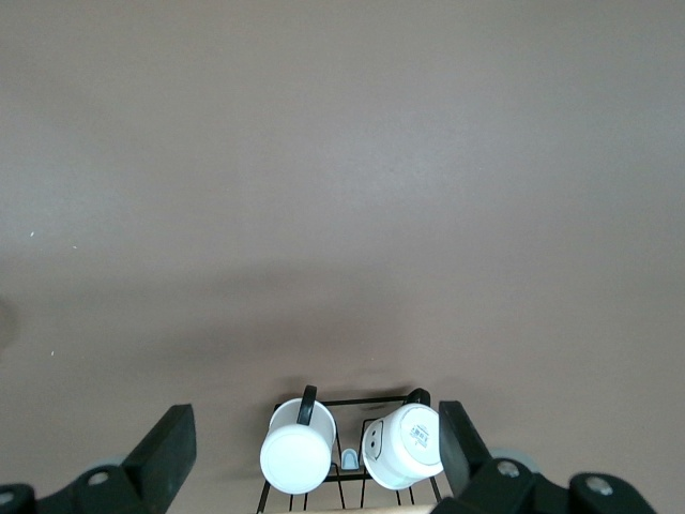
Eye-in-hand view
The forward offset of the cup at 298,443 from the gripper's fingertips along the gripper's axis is 12.8 inches.
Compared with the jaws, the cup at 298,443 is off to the left.
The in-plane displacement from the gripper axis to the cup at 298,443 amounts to 1.7 inches left and 8.2 inches down.
